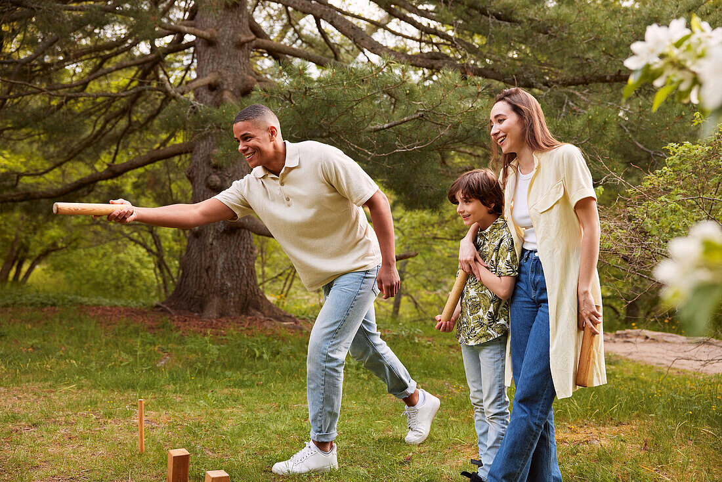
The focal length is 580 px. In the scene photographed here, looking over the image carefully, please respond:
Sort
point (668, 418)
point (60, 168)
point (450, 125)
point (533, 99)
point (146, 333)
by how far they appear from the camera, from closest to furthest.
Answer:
1. point (533, 99)
2. point (668, 418)
3. point (450, 125)
4. point (146, 333)
5. point (60, 168)

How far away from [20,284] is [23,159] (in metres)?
3.22

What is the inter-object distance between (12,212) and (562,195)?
34.9 feet

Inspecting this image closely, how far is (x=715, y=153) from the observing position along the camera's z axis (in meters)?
3.93

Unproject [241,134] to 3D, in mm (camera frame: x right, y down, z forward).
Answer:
(-634, -561, 3068)

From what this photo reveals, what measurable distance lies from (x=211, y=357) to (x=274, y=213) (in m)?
3.03

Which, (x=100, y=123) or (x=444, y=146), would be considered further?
(x=100, y=123)

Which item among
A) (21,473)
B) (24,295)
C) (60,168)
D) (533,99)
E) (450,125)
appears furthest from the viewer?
(60,168)

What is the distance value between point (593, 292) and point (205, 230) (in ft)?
20.6

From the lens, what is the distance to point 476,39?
22.3ft

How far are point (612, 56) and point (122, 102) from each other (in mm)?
7393

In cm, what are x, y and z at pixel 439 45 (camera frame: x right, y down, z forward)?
(99, -247, 734)

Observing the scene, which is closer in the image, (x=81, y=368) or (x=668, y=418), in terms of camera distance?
(x=668, y=418)

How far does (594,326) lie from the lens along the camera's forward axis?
231 centimetres

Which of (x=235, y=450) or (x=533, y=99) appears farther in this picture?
(x=235, y=450)

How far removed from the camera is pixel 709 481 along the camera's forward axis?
2867 millimetres

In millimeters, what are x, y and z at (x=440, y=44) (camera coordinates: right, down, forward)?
(979, -2414, 7117)

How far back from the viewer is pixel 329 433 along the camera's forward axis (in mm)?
3115

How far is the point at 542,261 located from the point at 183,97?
15.3 ft

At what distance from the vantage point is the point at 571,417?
160 inches

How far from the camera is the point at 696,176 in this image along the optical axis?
400 centimetres

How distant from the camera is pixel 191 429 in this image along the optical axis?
12.5 ft

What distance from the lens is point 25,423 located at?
389cm
